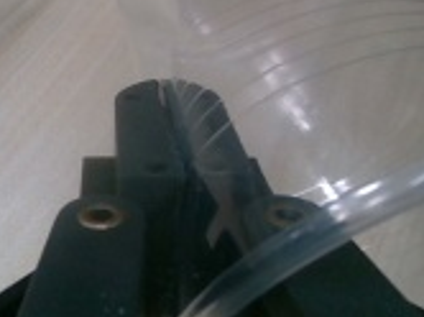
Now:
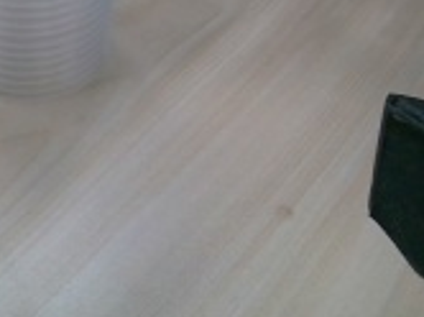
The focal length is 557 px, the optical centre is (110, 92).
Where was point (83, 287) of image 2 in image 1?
out of view
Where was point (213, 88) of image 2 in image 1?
[31, 78]
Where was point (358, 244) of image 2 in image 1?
hidden
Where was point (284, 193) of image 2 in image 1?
hidden
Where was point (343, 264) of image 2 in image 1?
hidden
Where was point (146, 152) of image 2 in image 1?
out of view
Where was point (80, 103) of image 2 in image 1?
out of view
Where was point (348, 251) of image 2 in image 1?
hidden
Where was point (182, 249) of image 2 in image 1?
out of view
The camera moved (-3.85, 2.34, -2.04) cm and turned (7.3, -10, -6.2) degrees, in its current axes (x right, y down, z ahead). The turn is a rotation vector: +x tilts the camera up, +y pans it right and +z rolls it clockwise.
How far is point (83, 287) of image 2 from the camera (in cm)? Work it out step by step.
In image 1: out of view, so can't triangulate
Depth ≈ 17.9 cm
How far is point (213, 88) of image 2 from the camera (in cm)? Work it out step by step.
In image 1: (31, 78)
Lens distortion: small
Without the rotation = (31, 78) rotated by (-7.3, 10, 6.2) degrees = (127, 146)
Shift in x = 127 - 213 = -86 px
Pixels from centre = 127 - 110 = 17 px
Depth = (focal length * move right - pixels from centre * move ahead) / shift = (557 * (-3.85) - 17 * (-2.04)) / (-86) = (-2144.45 - (-34.68)) / (-86) = -2109.77 / (-86) = 24.5 cm
